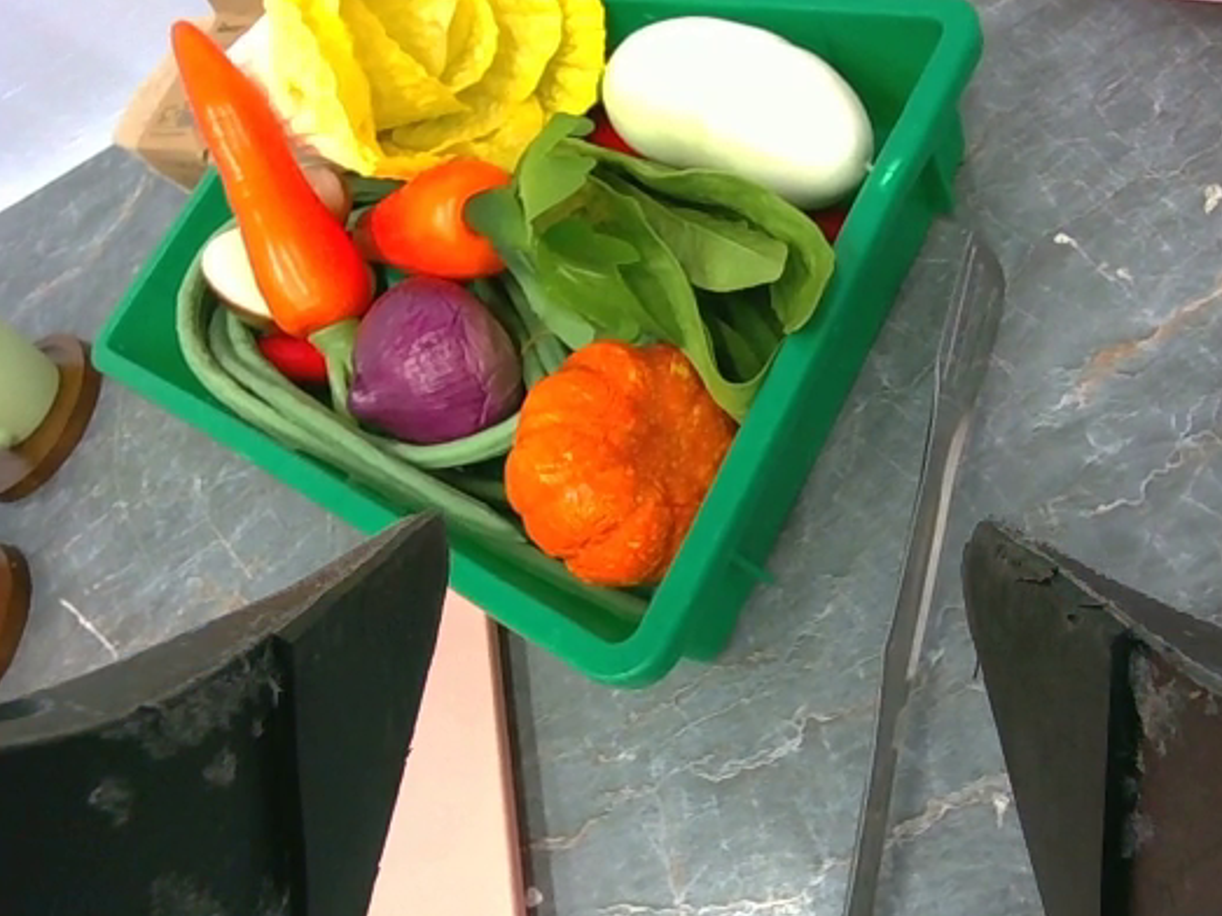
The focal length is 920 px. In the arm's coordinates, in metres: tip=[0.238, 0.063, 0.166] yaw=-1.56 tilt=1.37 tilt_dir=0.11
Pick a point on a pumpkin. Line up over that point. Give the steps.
Pumpkin: pixel (620, 433)
Where the gripper would land: (929, 699)
Error right in the image ≈ -0.066 m
Error up in the image ≈ 0.071 m
Image right, in the arm's axes = (cos(yaw), sin(yaw)) = (cos(-1.56), sin(-1.56)) = (0.011, -1.000)
Image up, in the arm's axes = (-sin(yaw), cos(yaw)) = (1.000, 0.011)
Move = error right * image right + error up * image up = -0.066 * (0.011, -1.000) + 0.071 * (1.000, 0.011) = (0.070, 0.067) m
New position = tip + move = (0.238, 0.063) + (0.070, 0.067) = (0.308, 0.130) m
Distance to move = sqrt(0.070^2 + 0.067^2) = 0.097 m
Lined up before moving (within 0.02 m)? 0.097 >= 0.02, so no
